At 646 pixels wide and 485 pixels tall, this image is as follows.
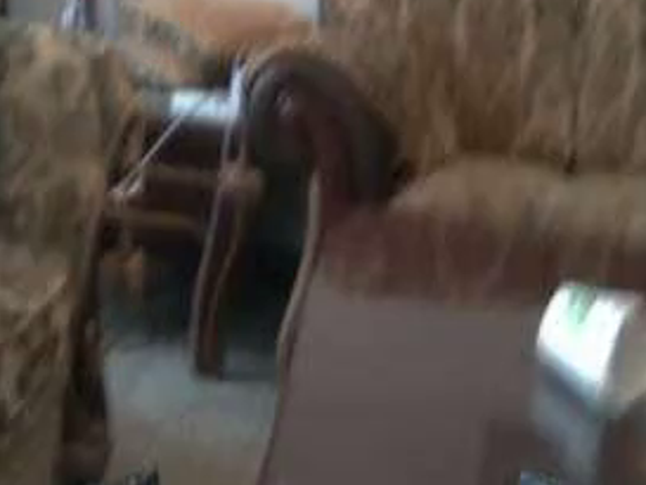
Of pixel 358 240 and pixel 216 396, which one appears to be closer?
pixel 358 240

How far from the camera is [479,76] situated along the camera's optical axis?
2.248 m

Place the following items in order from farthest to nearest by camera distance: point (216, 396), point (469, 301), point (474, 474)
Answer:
point (216, 396)
point (469, 301)
point (474, 474)

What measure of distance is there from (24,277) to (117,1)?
1.742 meters

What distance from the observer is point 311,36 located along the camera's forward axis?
183.3 cm

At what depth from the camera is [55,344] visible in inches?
42.87

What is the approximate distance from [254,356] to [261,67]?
0.624 m

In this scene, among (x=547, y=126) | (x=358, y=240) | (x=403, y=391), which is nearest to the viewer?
(x=403, y=391)

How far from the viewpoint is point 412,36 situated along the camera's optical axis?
7.361 feet

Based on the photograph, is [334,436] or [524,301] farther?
[524,301]

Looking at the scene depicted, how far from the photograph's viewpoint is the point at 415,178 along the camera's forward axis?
6.023 feet

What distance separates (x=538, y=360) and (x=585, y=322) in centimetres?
8.2

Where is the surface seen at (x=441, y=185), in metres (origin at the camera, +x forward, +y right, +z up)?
(1.796, 0.275, 0.101)

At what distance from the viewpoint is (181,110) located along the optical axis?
1.925m

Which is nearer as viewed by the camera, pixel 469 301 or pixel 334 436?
pixel 334 436

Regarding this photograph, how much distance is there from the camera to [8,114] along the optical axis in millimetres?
1221

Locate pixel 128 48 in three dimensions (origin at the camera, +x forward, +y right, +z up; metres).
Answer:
(2.232, -0.566, 0.428)

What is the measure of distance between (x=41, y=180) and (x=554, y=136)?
1535 millimetres

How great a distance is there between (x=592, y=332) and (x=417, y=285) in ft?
0.963

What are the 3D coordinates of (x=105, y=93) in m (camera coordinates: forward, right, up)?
(1.271, -0.362, 0.187)

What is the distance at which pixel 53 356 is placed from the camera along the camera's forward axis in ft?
3.557

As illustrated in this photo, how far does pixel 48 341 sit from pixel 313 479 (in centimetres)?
61.2

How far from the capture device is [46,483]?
1.228 meters
